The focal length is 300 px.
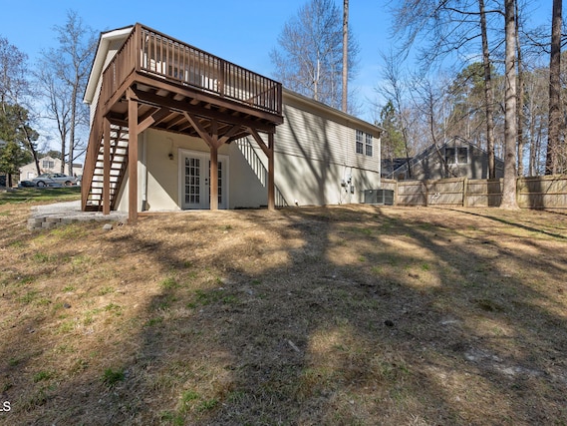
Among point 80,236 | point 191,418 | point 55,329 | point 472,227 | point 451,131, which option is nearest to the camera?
point 191,418

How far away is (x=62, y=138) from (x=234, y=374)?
4046 centimetres

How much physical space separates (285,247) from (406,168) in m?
26.1

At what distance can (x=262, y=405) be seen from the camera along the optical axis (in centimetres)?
191

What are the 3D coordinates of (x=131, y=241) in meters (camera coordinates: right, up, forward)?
(-2.61, -0.50, 5.35)

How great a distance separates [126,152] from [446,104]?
2307cm

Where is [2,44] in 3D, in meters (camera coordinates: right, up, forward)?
(-22.92, 13.78, 25.88)

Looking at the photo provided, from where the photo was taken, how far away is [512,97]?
11.3 meters

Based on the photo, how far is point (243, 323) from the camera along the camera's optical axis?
289cm

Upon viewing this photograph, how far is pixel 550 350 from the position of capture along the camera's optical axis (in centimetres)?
244

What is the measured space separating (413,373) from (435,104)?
23.1 m

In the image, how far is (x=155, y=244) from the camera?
5.21m

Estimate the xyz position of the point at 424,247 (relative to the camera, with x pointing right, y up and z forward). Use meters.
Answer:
(2.68, -0.66, 5.65)

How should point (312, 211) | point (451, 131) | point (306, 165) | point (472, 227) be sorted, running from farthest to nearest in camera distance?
1. point (451, 131)
2. point (306, 165)
3. point (312, 211)
4. point (472, 227)

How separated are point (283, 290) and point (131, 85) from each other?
5.25m

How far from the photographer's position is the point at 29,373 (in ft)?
7.54

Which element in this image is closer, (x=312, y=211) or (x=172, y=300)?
(x=172, y=300)

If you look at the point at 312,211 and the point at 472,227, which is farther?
the point at 312,211

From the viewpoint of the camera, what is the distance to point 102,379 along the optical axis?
2.20 metres

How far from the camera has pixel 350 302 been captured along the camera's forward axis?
3319 mm

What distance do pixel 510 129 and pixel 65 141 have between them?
39.9m

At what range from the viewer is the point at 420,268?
176 inches
